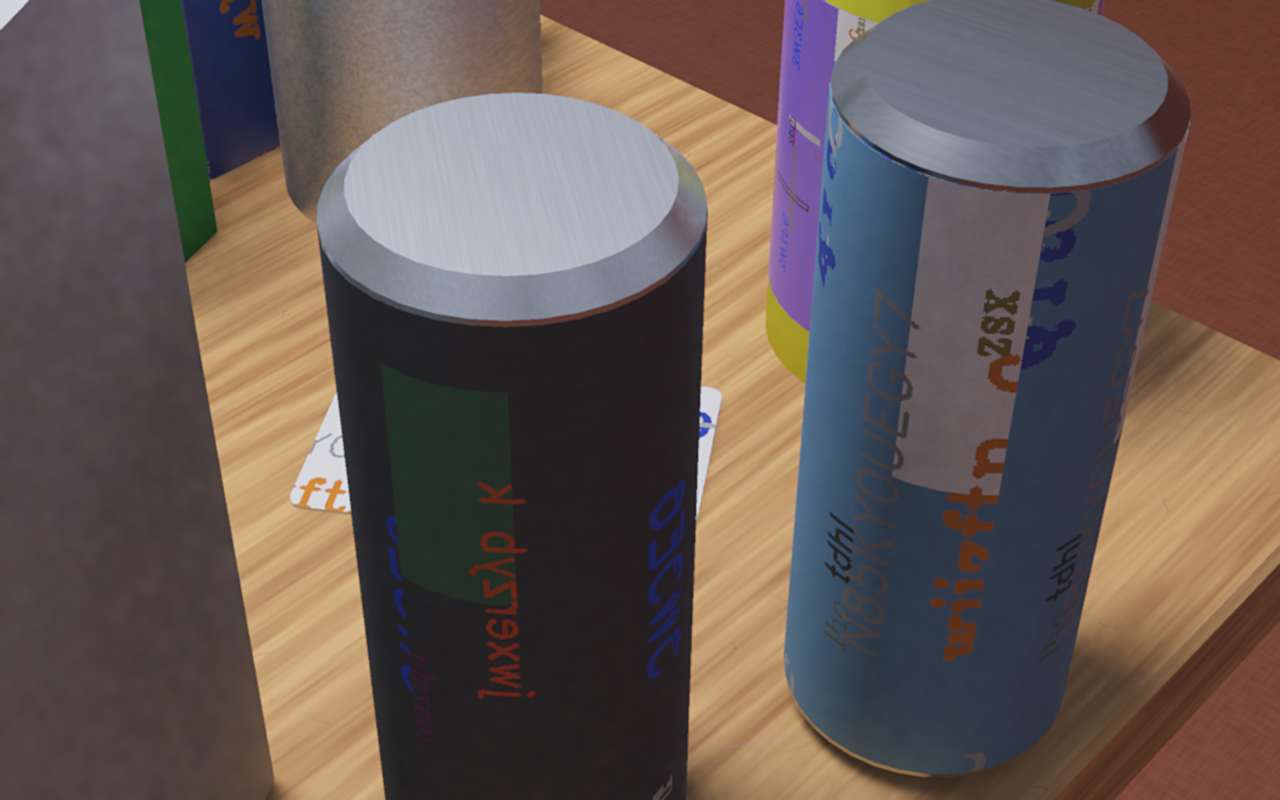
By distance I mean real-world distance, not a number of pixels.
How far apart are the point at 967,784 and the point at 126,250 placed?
0.182 m

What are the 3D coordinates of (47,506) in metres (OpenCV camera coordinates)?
(-0.075, 0.014, 0.243)

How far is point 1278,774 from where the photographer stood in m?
1.181

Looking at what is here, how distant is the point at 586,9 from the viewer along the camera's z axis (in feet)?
6.346

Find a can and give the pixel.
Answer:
(970,369)

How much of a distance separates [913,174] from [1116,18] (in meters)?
1.752

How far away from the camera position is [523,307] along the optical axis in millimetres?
241

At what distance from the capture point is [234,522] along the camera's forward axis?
1.316ft

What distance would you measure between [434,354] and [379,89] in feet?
0.720

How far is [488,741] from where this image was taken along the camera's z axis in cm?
29.2

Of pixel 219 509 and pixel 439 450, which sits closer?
pixel 439 450

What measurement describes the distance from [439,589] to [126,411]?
5.0 cm

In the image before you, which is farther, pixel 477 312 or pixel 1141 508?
pixel 1141 508

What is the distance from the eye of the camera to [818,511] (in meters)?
0.325

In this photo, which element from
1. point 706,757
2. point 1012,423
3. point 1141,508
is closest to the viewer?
point 1012,423

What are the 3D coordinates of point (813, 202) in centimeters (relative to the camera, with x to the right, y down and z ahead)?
(3.7, -4.2, 40.9)

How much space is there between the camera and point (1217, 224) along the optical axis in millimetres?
1646

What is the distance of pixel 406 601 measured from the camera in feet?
0.919
